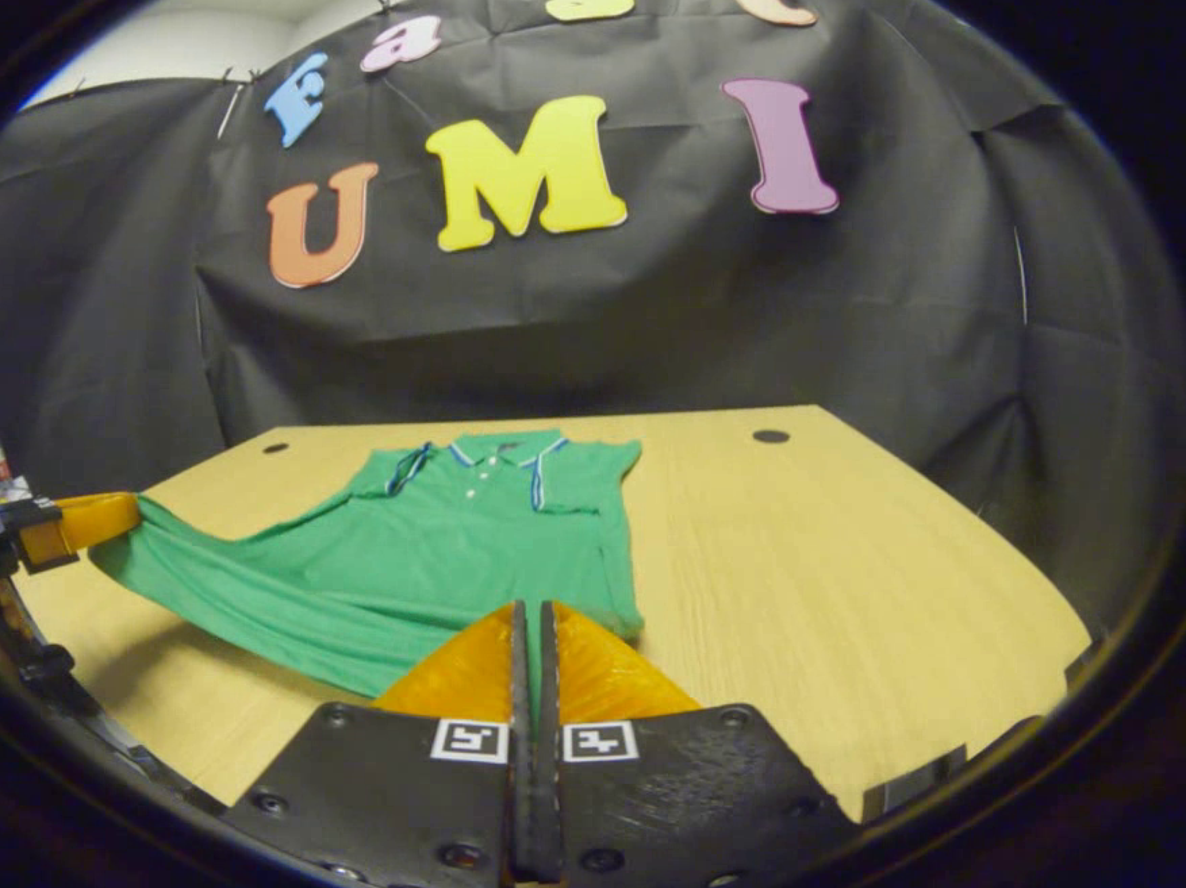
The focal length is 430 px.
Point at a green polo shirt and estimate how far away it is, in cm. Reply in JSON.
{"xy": [475, 525], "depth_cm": 42.2}
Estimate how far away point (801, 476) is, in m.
0.434
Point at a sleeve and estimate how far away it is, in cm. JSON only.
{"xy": [583, 468], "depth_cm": 52.9}
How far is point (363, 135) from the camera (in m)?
0.709
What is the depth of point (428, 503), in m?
0.470
